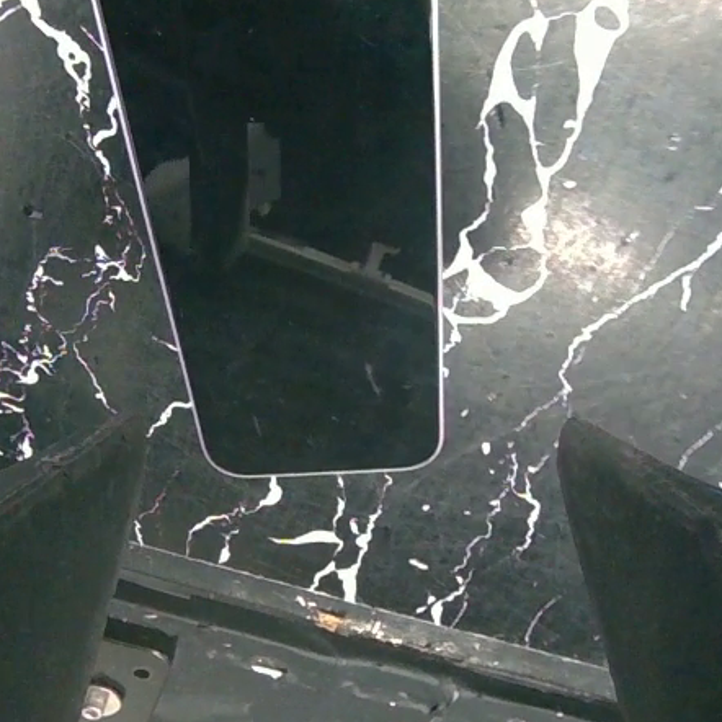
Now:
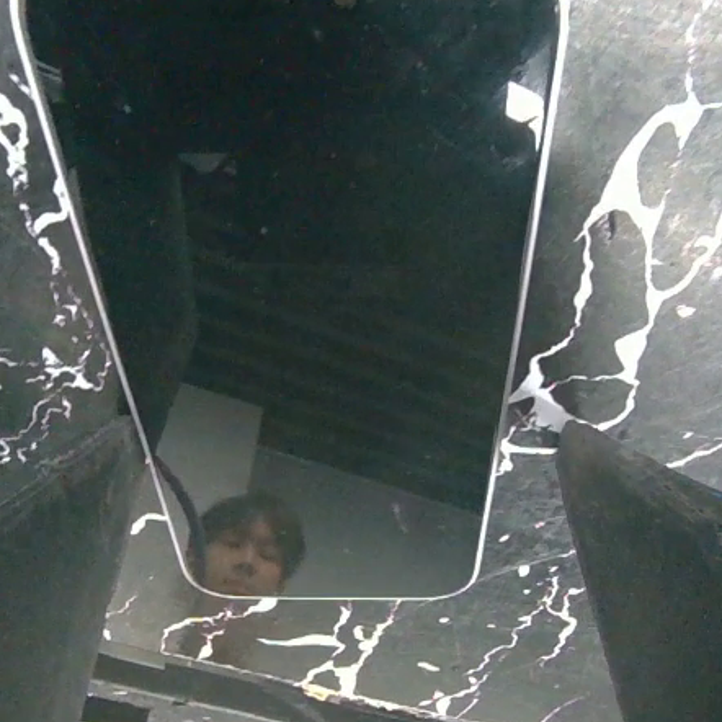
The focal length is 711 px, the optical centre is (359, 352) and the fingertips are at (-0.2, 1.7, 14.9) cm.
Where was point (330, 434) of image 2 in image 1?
[309, 295]
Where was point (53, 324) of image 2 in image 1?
[103, 223]
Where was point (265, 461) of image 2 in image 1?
[262, 324]
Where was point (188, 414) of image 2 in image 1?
[204, 295]
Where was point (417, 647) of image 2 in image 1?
[406, 541]
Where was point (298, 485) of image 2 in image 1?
[288, 349]
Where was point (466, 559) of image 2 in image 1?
[430, 425]
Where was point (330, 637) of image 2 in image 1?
[330, 533]
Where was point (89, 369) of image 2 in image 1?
[129, 263]
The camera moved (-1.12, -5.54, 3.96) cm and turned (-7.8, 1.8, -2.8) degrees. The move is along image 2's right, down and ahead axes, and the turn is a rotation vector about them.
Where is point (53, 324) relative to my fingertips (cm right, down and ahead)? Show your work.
Same point in image 1: (103, 223)
Lens distortion: small
Corrected for the turn = (103, 223) rotated by (7.8, -1.8, 2.8) degrees = (77, 104)
Parallax in y = 104 - 324 = -220 px
Pixels from centre = 104 - 352 = -248 px
Depth = (focal length * move down - pixels from centre * move ahead) / parallax = (711 * (-5.54) - (-248) * 3.96) / (-220) = (-3938.94 - (-982.08)) / (-220) = -2956.86 / (-220) = 13.4 cm
Right of the camera = (x - centre x) * depth / focal length = (53 - 359) * 13.4 / 711 = -5.8 cm
Down from the camera = (y - centre y) * depth / focal length = (324 - 352) * 13.4 / 711 = -0.5 cm
From the fingertips = (right, down, depth) - fingertips = (-5.8, -0.5, 13.4) - (-0.2, 1.7, 14.9) = (-5.6, -2.2, -1.5) cm
If I closed now, would that point be between the fingertips? no
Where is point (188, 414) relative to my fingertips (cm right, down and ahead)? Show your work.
Same point in image 1: (204, 295)
Lens distortion: small
Corrected for the turn = (204, 295) rotated by (7.8, -1.8, 2.8) degrees = (182, 187)
Parallax in y = 187 - 414 = -227 px
Pixels from centre = 187 - 352 = -165 px
Depth = (focal length * move down - pixels from centre * move ahead) / parallax = (711 * (-5.54) - (-165) * 3.96) / (-227) = (-3938.94 - (-653.4)) / (-227) = -3285.54 / (-227) = 14.5 cm
Right of the camera = (x - centre x) * depth / focal length = (188 - 359) * 14.5 / 711 = -3.5 cm
Down from the camera = (y - centre y) * depth / focal length = (414 - 352) * 14.5 / 711 = 1.3 cm
From the fingertips = (right, down, depth) - fingertips = (-3.5, 1.3, 14.5) - (-0.2, 1.7, 14.9) = (-3.3, -0.4, -0.4) cm
If I closed now, would that point be between the fingertips? maybe
